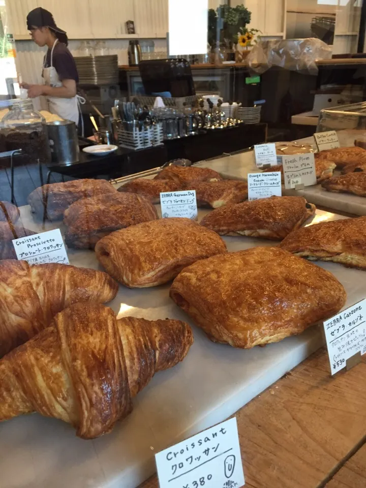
the white apron near (57, 102) camera depth: 3.91 m
depth to the black cap near (42, 20): 3.34 m
point-to-point distance the white apron near (57, 102)–the bakery worker near (55, 66): 0.35 m
nearer the camera, the bakery worker near (55, 66) or the surface at (130, 111): the bakery worker near (55, 66)
estimated 3D distance, the surface at (314, 355) to the black cap near (42, 20): 2.42 m
